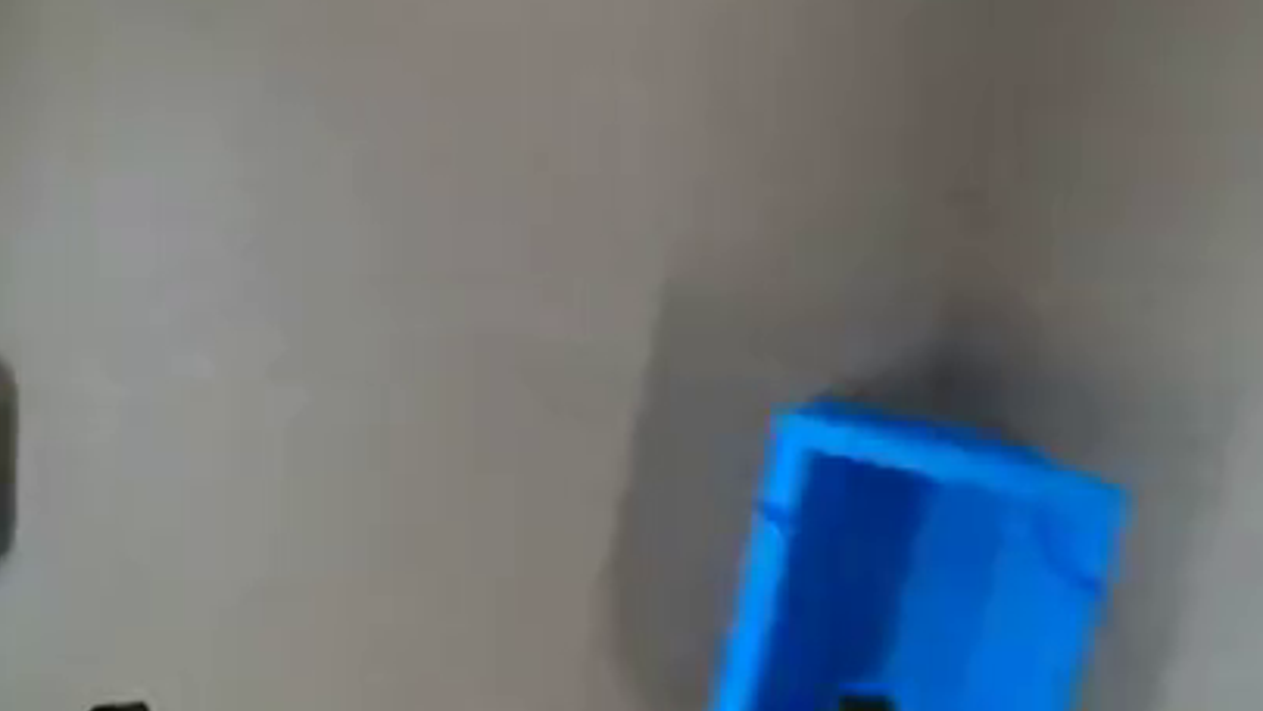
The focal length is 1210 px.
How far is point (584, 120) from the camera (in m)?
0.479
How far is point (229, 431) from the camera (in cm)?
53.1
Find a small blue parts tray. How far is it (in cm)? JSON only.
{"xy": [927, 562], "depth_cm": 47.6}
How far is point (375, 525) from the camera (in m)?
0.523
